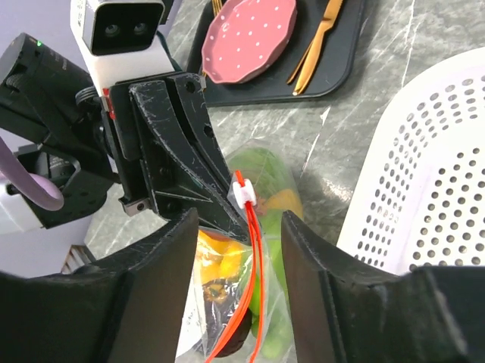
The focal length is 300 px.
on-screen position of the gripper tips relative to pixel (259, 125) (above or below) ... Below.
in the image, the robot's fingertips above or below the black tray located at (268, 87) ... Below.
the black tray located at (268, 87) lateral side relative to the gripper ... Right.
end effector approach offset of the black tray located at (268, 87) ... 321 mm.
